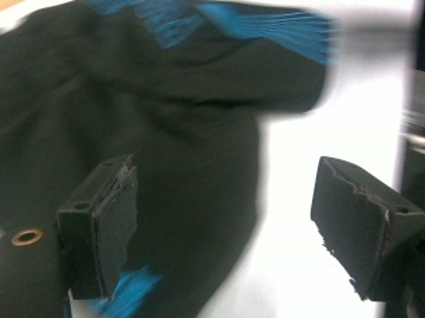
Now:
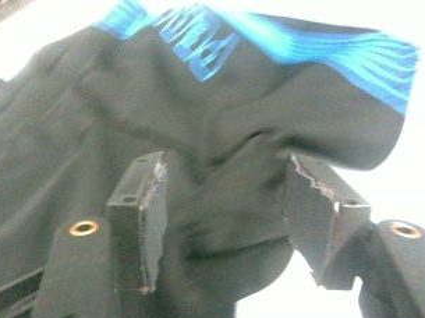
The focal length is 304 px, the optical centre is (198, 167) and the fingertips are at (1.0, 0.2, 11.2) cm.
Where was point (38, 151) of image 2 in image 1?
[22, 89]
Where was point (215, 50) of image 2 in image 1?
[179, 26]
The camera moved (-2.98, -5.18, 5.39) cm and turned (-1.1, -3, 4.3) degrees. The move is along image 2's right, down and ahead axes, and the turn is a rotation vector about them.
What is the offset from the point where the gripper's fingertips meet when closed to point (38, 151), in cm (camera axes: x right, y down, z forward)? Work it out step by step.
In image 1: (22, 89)
Lens distortion: small
With the camera's turn undone = (22, 89) rotated by (1.1, 3, -4.3) degrees = (37, 98)
Disparity in y = 98 − 151 = -53 px
Pixels from centre = 98 − 167 = -69 px
Depth = (focal length × move down − pixels from centre × move ahead) ÷ disparity = (304 × (-5.18) − (-69) × 5.39) ÷ (-53) = (-1574.72 − (-371.91)) ÷ (-53) = -1202.81 ÷ (-53) = 22.7 cm
Right of the camera = (x − centre x) × depth ÷ focal length = (38 − 198) × 22.7 ÷ 304 = -11.9 cm
Down from the camera = (y − centre y) × depth ÷ focal length = (151 − 167) × 22.7 ÷ 304 = -1.2 cm
From the fingertips = (right, down, depth) − fingertips = (-11.9, -1.2, 22.7) − (1.0, 0.2, 11.2) = (-12.9, -1.4, 11.5) cm
Between the fingers? no
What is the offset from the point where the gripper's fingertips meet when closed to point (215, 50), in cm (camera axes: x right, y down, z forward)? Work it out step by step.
In image 1: (179, 26)
Lens distortion: small
With the camera's turn undone = (179, 26) rotated by (1.1, 3, -4.3) degrees = (184, 21)
Disparity in x = 184 − 215 = -31 px
Pixels from centre = 184 − 198 = -14 px
Depth = (focal length × move right − pixels from centre × move ahead) ÷ disparity = (304 × (-2.98) − (-14) × 5.39) ÷ (-31) = (-905.92 − (-75.46)) ÷ (-31) = -830.46 ÷ (-31) = 26.8 cm
Right of the camera = (x − centre x) × depth ÷ focal length = (215 − 198) × 26.8 ÷ 304 = 1.5 cm
Down from the camera = (y − centre y) × depth ÷ focal length = (50 − 167) × 26.8 ÷ 304 = -10.3 cm
From the fingertips = (right, down, depth) − fingertips = (1.5, -10.3, 26.8) − (1.0, 0.2, 11.2) = (0.5, -10.5, 15.6) cm
Between the fingers? no
